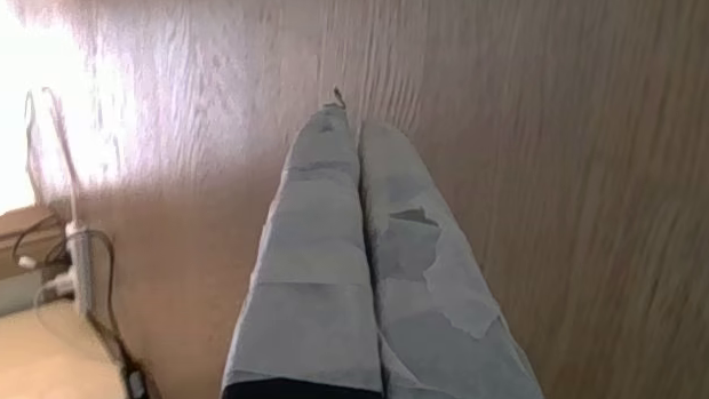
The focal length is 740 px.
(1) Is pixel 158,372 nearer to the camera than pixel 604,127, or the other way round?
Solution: Pixel 604,127.
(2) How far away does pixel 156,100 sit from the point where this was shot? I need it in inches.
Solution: ~36.9 inches.
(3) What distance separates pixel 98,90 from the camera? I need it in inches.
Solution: ~44.8 inches.
